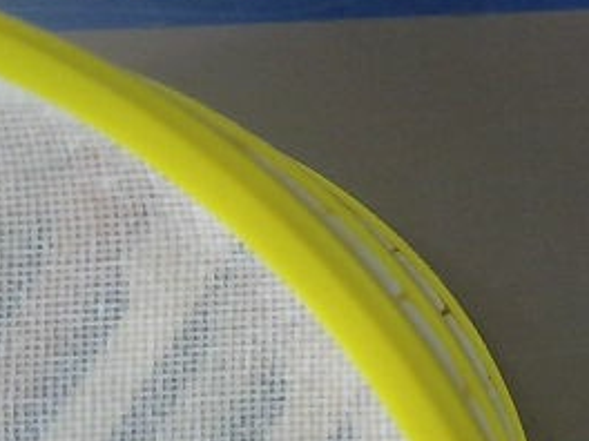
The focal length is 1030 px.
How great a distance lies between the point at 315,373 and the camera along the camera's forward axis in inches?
5.85

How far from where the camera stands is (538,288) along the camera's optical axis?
0.245m

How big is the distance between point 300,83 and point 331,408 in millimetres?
125

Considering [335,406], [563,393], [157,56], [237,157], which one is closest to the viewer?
[237,157]

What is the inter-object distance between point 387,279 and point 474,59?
129mm

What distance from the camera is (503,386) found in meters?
0.241

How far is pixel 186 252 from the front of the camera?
0.152 meters

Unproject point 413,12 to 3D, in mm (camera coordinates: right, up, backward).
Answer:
(29, 50, -253)

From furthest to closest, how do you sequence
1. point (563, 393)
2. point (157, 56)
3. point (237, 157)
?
1. point (157, 56)
2. point (563, 393)
3. point (237, 157)

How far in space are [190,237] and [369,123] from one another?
0.365ft

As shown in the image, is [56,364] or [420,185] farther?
[420,185]

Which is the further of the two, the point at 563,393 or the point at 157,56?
the point at 157,56

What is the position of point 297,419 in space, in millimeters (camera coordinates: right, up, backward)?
(0, -29, -150)

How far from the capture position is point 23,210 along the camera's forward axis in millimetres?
158

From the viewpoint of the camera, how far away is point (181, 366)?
0.506 feet

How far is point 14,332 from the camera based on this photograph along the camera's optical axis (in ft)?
0.524

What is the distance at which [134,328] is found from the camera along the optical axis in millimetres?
155

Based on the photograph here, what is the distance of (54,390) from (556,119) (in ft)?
0.459

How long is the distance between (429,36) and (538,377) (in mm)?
87

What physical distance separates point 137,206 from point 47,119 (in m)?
0.017

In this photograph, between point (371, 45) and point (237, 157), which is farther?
point (371, 45)

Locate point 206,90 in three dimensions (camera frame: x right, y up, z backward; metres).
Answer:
(-0.021, 0.032, -0.263)

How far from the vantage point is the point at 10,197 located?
6.23 inches
